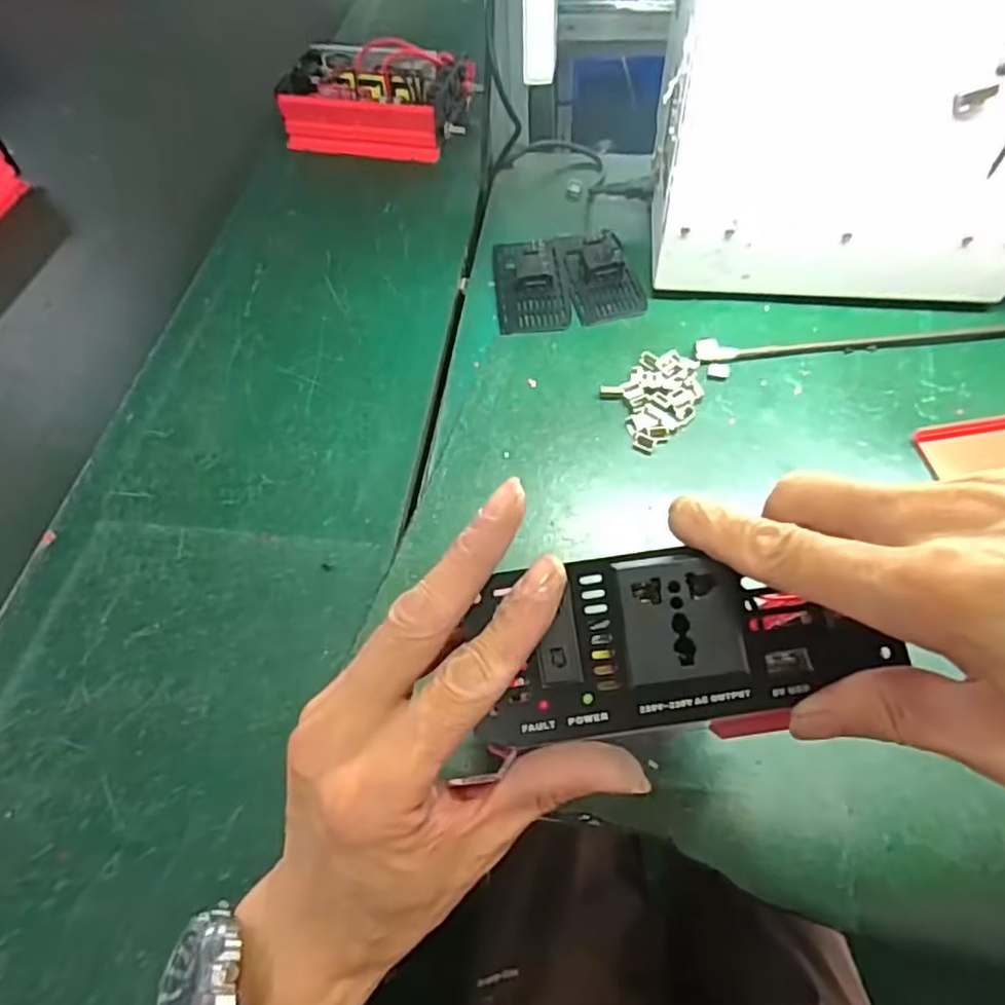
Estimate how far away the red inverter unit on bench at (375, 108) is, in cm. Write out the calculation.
Opposite edges: (275, 87), (469, 108)
Real size: about 24.9 cm
Size in the image = sqrt((469 - 275)^2 + (108 - 87)^2) = 195 px
Focal length: about 680 px
Depth = focal length * real size / size in the image = 680 * 24.9 / 195 = 86.8 cm
